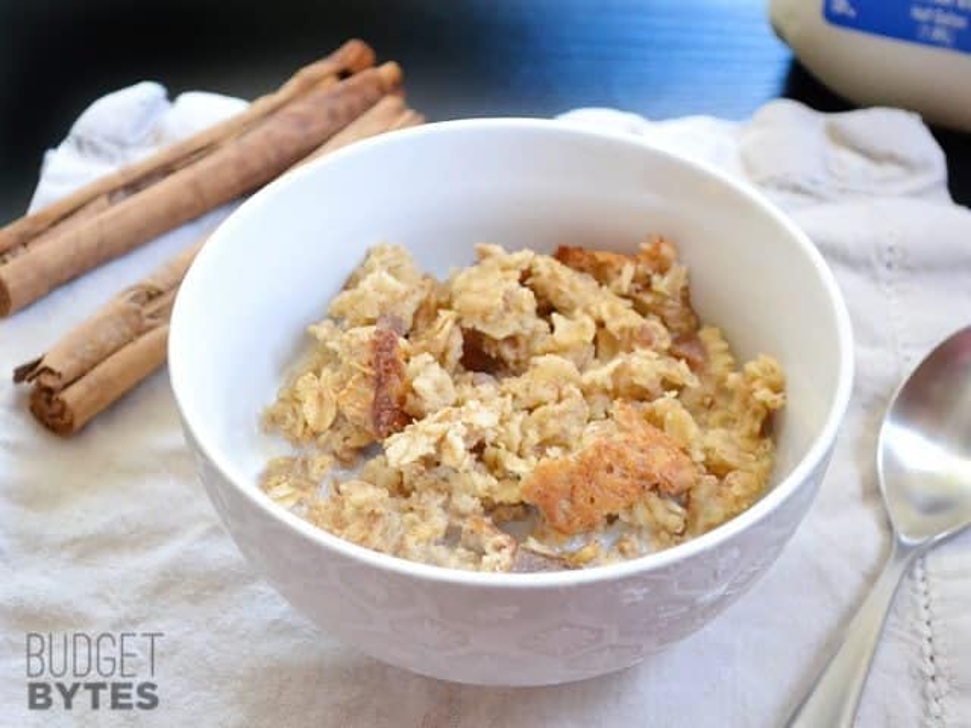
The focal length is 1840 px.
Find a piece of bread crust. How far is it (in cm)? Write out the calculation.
Location: (609, 475)
Edges: (531, 504), (680, 448)
Apparent span = √((680 - 531)² + (504 - 448)²) = 159 px
Real span ≈ 3.2 cm
Distance = focal length · real span / apparent span = 1840 · 3.2 / 159 = 37.0 cm
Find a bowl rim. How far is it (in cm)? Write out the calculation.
Location: (515, 578)
Edges: (169, 366), (848, 384)
Apparent span = √((848 - 169)² + (384 - 366)²) = 679 px
Real span ≈ 12.8 cm
Distance = focal length · real span / apparent span = 1840 · 12.8 / 679 = 34.7 cm
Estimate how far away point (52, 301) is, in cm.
47.5
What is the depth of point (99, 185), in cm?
49.5
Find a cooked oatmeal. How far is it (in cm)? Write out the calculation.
Location: (521, 411)
Edges: (266, 416), (780, 407)
Apparent span = √((780 - 266)² + (416 - 407)²) = 514 px
Real span ≈ 10.9 cm
Distance = focal length · real span / apparent span = 1840 · 10.9 / 514 = 39.0 cm
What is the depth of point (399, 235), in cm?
43.3
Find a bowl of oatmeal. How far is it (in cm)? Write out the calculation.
Location: (510, 393)
Edges: (176, 381), (844, 405)
Apparent span = √((844 - 176)² + (405 - 381)²) = 668 px
Real span ≈ 14.2 cm
Distance = focal length · real span / apparent span = 1840 · 14.2 / 668 = 39.1 cm
